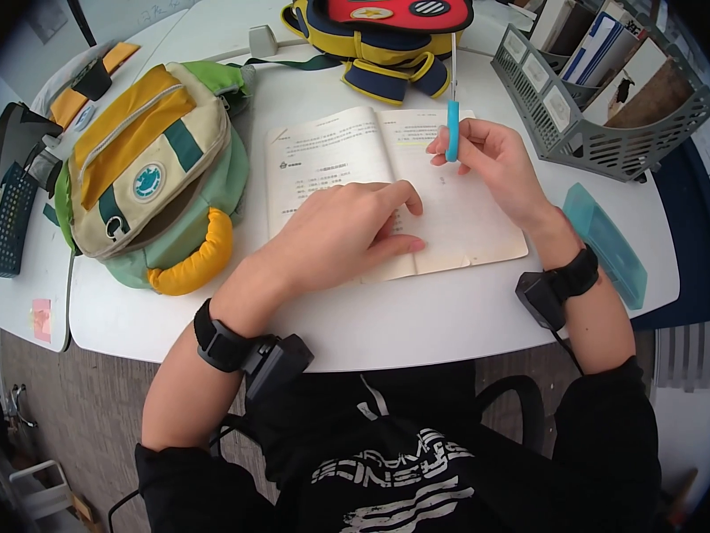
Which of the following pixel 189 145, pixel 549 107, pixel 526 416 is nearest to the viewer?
pixel 189 145

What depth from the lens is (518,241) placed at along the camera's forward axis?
259 mm

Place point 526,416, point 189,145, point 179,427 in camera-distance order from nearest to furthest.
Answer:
1. point 179,427
2. point 189,145
3. point 526,416

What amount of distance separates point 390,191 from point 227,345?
0.173 m

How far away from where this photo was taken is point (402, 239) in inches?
9.47

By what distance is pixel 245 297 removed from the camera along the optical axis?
188 mm

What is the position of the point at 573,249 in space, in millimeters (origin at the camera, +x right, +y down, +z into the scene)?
(208, -18, 197)

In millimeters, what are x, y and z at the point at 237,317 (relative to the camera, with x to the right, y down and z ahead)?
(-86, 37, 185)

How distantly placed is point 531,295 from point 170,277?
0.342m

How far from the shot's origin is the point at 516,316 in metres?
0.246

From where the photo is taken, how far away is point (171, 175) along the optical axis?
21.5 centimetres

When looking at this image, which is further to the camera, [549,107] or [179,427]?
[549,107]

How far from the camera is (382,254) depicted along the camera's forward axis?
0.766ft

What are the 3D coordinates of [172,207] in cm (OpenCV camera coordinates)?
(-18.5, -6.2, 22.7)

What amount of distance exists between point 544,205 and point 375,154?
18.1 cm

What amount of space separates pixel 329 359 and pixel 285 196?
0.568ft

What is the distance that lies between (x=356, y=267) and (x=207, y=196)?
0.508 ft

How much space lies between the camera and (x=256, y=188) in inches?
11.12

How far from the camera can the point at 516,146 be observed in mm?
191

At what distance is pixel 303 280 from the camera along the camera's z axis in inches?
7.63

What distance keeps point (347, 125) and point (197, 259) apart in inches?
8.66
